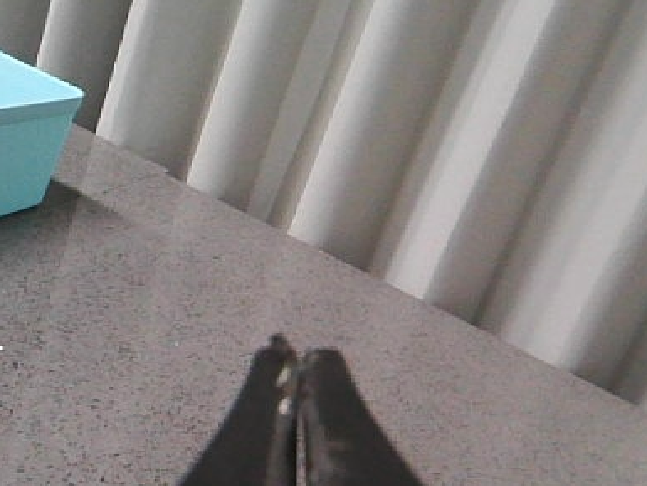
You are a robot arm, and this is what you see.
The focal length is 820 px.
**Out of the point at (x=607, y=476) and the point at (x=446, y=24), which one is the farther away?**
The point at (x=446, y=24).

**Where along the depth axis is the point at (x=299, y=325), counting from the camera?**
653 mm.

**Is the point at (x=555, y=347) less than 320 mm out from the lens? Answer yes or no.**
No.

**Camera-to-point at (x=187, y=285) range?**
647 mm.

